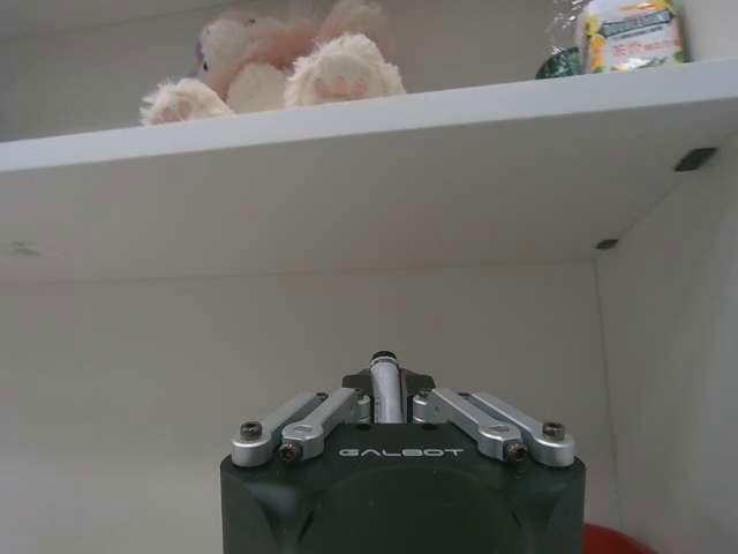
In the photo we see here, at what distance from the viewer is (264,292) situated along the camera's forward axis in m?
0.461

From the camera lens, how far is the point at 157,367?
473mm

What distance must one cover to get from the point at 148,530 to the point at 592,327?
463 mm

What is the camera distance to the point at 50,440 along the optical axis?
1.592ft

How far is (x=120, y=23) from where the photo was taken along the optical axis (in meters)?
0.547

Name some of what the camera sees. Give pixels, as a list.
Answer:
- thin pen (386,379)

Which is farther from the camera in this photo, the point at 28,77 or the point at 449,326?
the point at 28,77

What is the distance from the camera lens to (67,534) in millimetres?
459

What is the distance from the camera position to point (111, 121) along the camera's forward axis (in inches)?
21.06

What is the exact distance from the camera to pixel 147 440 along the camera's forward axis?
46.1 cm

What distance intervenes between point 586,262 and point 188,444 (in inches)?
16.44

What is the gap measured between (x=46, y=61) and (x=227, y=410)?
50.2 cm

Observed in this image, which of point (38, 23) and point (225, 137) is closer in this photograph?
point (225, 137)

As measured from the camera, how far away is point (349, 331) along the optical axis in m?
0.436

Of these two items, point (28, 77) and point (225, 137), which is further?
point (28, 77)

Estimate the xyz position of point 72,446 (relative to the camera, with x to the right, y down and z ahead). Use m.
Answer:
(-0.311, 0.177, 0.479)

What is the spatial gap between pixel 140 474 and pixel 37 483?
12.4cm

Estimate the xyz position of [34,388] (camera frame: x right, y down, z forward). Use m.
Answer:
(-0.367, 0.120, 0.500)
